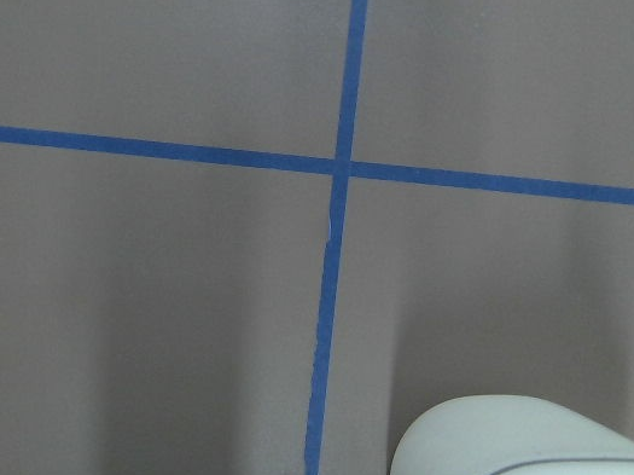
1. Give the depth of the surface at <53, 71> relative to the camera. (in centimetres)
34.7 cm.
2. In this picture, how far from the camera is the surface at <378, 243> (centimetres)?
35.0 cm.
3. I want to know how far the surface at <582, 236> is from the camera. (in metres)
0.353 m.
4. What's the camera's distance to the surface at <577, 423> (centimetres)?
27.9 cm.
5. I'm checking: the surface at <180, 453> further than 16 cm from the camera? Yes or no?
Yes.
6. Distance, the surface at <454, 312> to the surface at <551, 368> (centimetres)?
6.8 cm.
